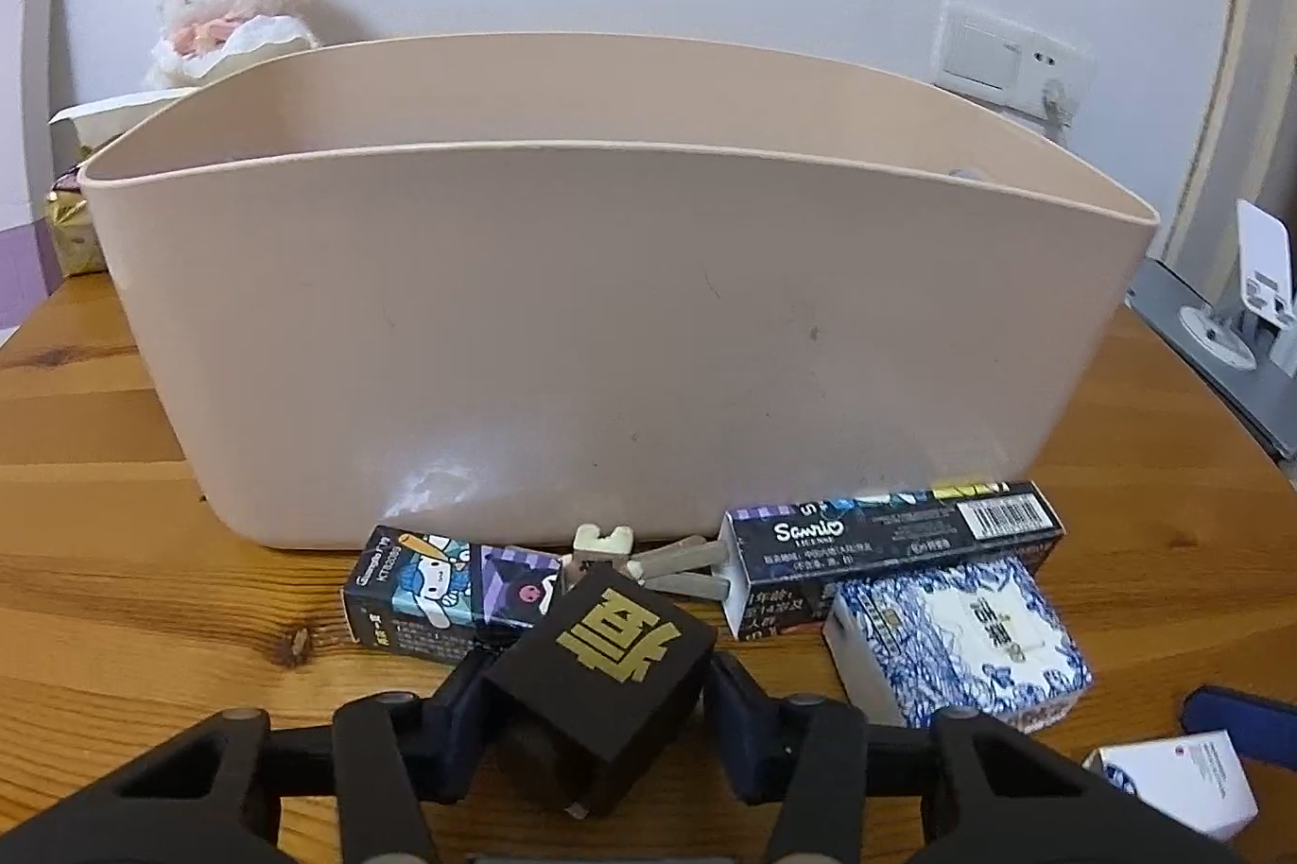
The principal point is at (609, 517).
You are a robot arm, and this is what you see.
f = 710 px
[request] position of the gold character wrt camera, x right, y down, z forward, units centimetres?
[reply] (0.3, 2.8, 13.8)
